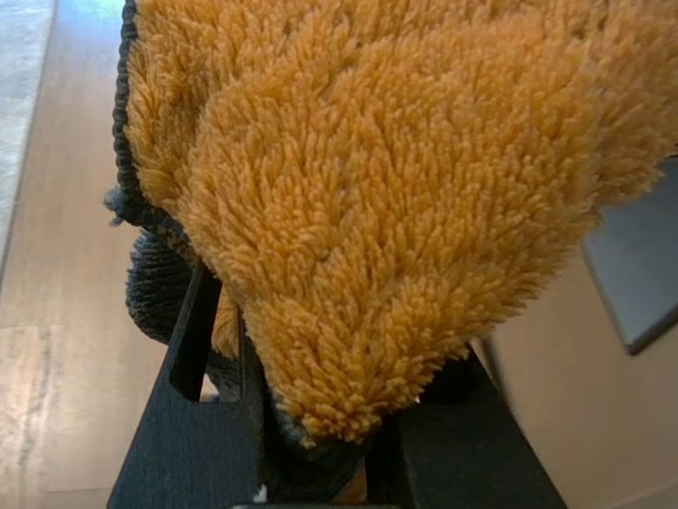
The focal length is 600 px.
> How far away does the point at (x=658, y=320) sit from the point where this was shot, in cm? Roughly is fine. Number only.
70
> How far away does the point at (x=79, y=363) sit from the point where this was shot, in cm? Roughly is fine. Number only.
103
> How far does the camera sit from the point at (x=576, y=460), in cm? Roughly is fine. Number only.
85
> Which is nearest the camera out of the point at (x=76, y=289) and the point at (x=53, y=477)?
point at (x=53, y=477)
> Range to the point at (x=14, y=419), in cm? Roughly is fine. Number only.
96
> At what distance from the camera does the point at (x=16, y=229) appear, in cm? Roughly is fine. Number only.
115
